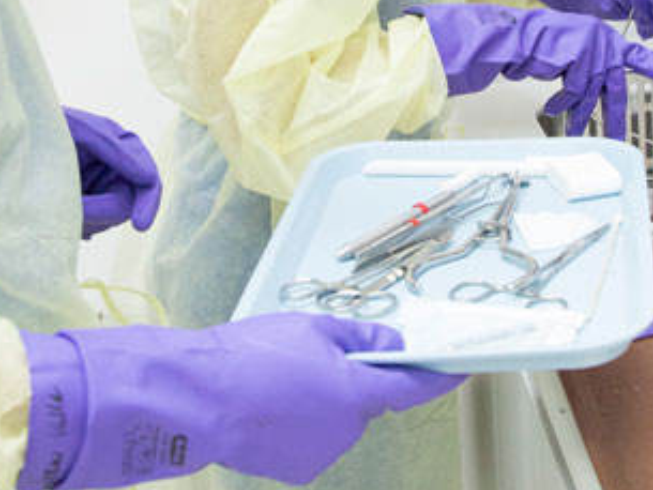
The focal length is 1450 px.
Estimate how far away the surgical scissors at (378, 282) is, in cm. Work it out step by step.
Edges: (280, 303), (445, 251)
Actual size across the view ≈ 12.2 cm
Size in pixels = sqrt((445 - 280)^2 + (303 - 251)^2) = 173 px
Depth = focal length * actual size / size in pixels = 1450 * 12.2 / 173 = 102.3 cm
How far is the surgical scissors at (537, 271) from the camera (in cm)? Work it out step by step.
Edges: (454, 295), (611, 226)
Actual size across the view ≈ 11.8 cm
Size in pixels = sqrt((611 - 454)^2 + (295 - 226)^2) = 171 px
Depth = focal length * actual size / size in pixels = 1450 * 11.8 / 171 = 100.1 cm
